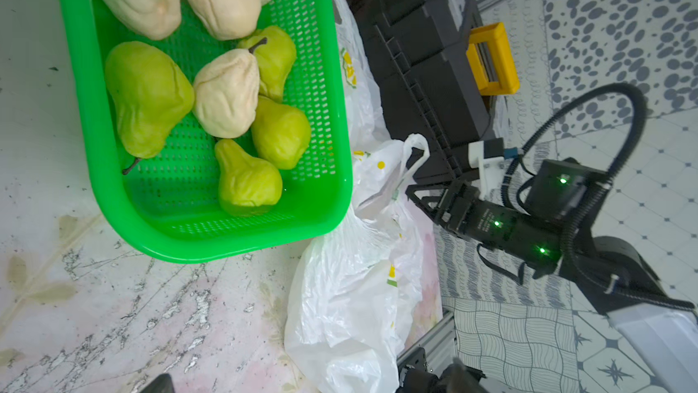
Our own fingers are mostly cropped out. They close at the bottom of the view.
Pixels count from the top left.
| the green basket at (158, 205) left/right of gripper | left |
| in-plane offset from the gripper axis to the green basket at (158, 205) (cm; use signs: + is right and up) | (-15.9, -2.1) |
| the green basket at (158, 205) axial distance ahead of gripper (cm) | 20.8 |
